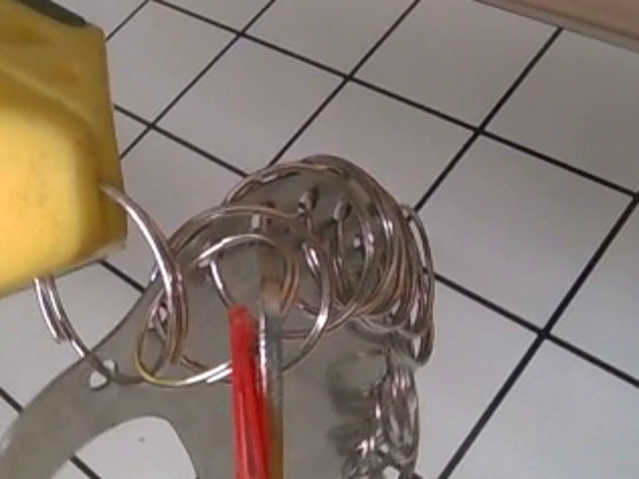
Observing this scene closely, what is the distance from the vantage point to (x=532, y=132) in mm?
495

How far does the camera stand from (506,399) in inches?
16.00

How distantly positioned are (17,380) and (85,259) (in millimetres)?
416

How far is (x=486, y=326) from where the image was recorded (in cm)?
43.1

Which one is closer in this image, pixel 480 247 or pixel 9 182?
pixel 9 182

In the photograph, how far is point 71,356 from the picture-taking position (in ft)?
1.522

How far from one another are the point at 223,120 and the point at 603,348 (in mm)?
283

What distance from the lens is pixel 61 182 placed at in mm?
80

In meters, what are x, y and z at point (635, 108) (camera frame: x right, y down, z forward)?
(0.186, -0.077, 0.492)

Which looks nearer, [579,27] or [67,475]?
[67,475]

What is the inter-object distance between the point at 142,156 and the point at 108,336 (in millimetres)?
143

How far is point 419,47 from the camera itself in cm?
55.1

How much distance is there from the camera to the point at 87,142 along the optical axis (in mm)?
80

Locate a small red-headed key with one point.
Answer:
(245,413)

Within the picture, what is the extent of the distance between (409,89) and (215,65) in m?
0.145

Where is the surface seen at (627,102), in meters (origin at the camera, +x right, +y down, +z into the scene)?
(0.182, -0.081, 0.494)

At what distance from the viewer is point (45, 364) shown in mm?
464

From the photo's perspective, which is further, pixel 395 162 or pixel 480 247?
pixel 395 162
